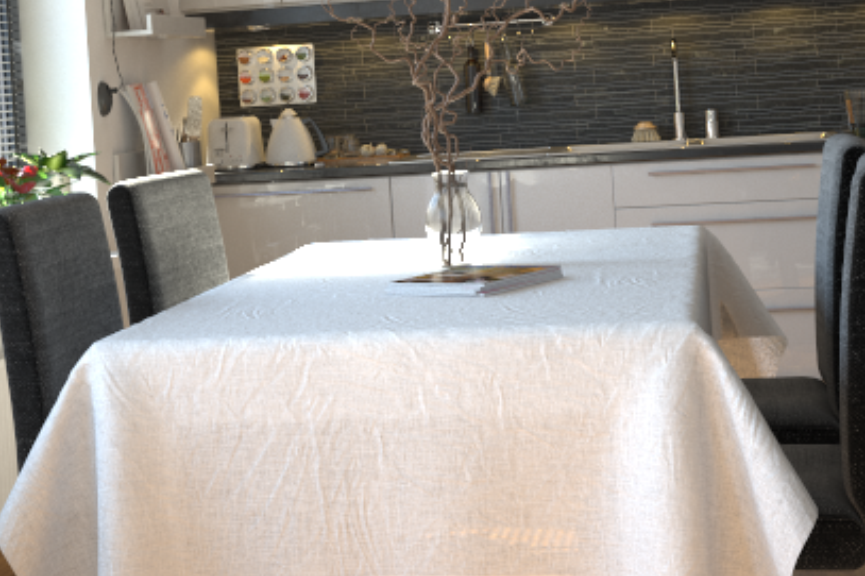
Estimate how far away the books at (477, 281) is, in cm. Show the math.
Edge pixels: (394, 280), (559, 279)
Physical span: about 29.1 cm
Span in pixels = sqrt((559 - 394)^2 + (280 - 279)^2) = 165 px
Focal length: about 1880 px
Depth = focal length * physical span / span in pixels = 1880 * 29.1 / 165 = 331.6 cm
